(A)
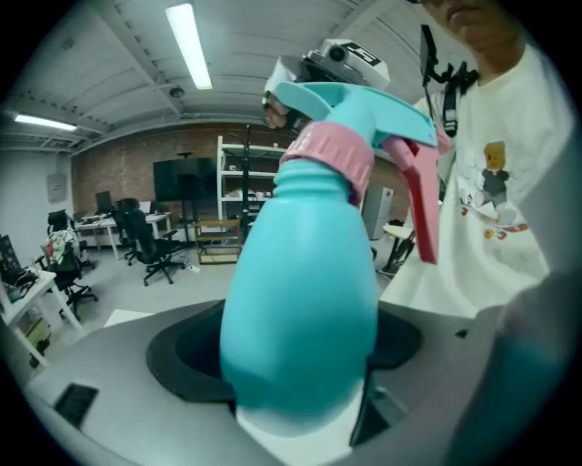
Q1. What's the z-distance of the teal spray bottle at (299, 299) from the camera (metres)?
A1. roughly 0.05 m

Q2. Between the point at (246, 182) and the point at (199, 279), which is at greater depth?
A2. the point at (199, 279)

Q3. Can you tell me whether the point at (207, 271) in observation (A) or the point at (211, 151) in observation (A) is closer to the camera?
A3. the point at (207, 271) in observation (A)

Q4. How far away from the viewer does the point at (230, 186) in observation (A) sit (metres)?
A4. roughly 2.62 m

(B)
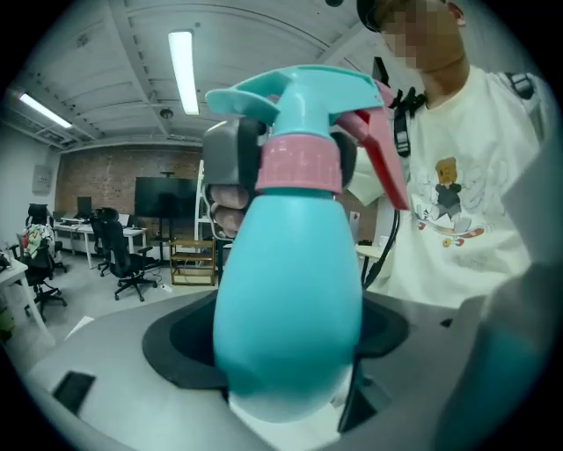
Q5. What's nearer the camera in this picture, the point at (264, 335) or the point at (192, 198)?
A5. the point at (264, 335)

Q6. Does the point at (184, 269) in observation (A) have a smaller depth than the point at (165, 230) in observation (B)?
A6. yes

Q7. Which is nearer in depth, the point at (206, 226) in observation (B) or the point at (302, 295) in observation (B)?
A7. the point at (302, 295) in observation (B)

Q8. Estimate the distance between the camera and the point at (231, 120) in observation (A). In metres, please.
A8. roughly 2.15 m

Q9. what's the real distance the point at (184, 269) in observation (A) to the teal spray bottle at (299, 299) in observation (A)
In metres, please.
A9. roughly 2.49 m

